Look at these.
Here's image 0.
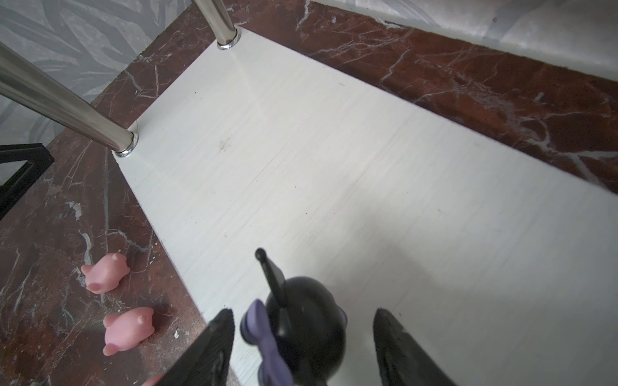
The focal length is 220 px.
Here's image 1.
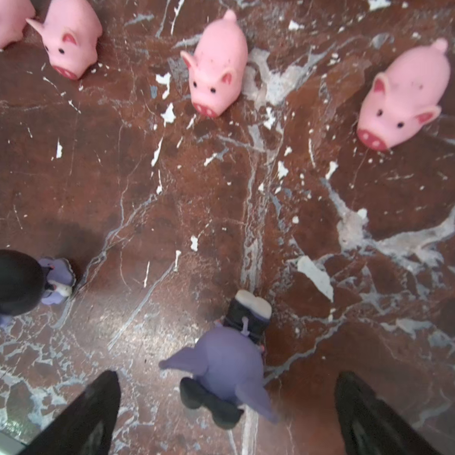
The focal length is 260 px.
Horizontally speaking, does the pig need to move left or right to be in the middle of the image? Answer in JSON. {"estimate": "left"}
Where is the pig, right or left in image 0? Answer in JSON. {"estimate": "left"}
